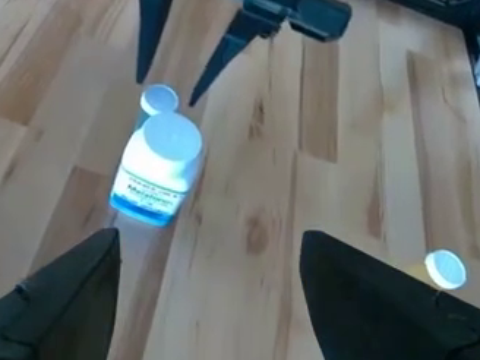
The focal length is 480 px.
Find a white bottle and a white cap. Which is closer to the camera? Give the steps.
White bottle: pixel (161, 160), depth ≈ 28.9 cm
White cap: pixel (444, 262), depth ≈ 33.3 cm
Comparison: 28.9 < 33.3
Answer: white bottle
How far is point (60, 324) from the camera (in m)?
0.06
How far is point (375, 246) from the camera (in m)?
0.40
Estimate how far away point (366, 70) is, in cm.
52.8
